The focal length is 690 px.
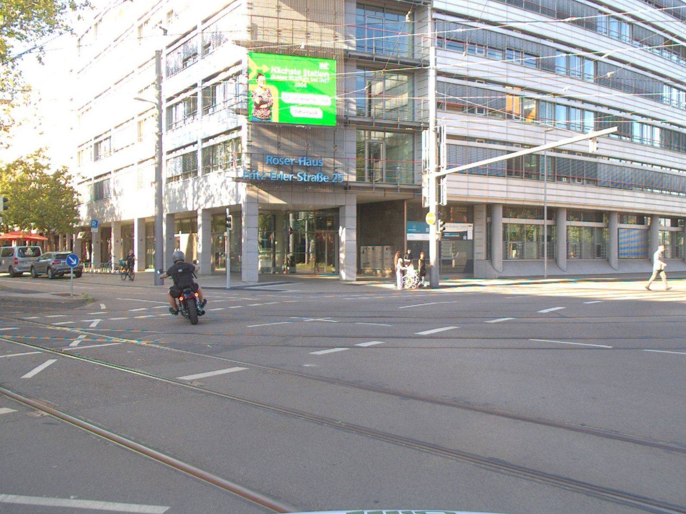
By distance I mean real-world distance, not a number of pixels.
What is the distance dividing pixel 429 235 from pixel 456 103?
24.1ft

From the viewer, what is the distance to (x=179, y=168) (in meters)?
43.7

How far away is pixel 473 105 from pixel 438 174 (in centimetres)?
662

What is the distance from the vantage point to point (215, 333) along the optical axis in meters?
12.9

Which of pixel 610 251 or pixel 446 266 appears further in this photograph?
pixel 610 251

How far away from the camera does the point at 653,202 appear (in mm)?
50266

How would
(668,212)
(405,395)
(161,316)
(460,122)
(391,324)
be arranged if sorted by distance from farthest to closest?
(668,212) > (460,122) > (161,316) > (391,324) > (405,395)

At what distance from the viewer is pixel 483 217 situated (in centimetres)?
4146

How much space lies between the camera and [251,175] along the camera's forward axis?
3437 cm

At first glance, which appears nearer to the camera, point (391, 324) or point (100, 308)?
point (391, 324)

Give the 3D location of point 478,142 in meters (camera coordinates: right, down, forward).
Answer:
(7.73, -6.23, 39.44)

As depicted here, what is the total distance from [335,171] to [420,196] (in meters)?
5.74

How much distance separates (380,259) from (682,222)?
97.9 ft

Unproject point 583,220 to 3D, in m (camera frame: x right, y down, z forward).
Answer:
(16.41, -2.37, 46.77)

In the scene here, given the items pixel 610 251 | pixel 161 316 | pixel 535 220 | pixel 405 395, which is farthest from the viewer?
pixel 610 251

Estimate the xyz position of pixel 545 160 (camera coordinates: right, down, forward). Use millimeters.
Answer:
(12368, -5624, 42003)

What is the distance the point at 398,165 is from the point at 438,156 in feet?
8.20

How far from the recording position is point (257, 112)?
34356mm

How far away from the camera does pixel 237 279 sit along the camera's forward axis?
37266 millimetres

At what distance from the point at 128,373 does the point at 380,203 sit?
1330 inches

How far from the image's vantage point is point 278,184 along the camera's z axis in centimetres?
3562

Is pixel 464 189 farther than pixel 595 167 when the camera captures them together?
No

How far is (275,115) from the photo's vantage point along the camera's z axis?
34538 mm
